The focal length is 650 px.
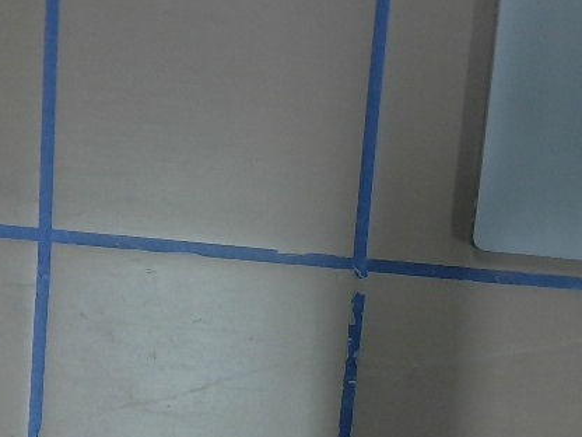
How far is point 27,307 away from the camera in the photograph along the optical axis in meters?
0.50

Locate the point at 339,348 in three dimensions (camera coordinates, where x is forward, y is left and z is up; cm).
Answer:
(49.6, -3.7, -10.0)

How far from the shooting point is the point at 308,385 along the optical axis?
498 millimetres

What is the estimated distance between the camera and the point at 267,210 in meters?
0.49

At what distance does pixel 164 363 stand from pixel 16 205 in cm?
16.4

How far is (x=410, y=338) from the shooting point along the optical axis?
49.5 cm

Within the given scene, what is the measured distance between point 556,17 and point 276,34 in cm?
20.2

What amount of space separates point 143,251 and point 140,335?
0.07 meters

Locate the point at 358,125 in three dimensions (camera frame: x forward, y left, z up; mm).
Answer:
(488, -51, 69)

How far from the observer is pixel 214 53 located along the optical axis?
1.600ft

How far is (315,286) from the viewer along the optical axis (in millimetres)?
494

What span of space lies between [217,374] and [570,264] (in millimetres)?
283

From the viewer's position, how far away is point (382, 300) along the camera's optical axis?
494 millimetres

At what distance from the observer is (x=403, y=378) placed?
0.50 meters

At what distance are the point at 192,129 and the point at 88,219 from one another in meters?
0.10

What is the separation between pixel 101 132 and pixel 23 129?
0.193 ft

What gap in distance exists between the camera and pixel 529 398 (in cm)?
49.5

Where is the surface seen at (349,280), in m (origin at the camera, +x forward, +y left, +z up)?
(0.493, -0.044, -0.048)
